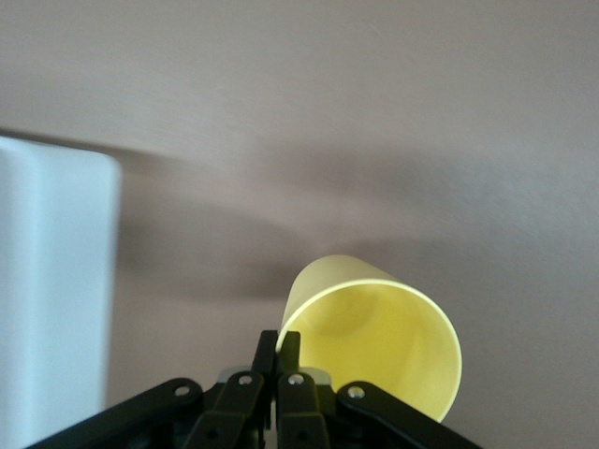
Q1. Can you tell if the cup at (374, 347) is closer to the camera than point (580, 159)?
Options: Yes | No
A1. Yes

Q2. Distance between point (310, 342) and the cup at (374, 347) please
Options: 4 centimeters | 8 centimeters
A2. 4 centimeters

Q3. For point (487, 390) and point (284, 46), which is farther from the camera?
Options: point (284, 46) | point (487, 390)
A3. point (487, 390)

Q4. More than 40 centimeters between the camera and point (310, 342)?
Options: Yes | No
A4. No

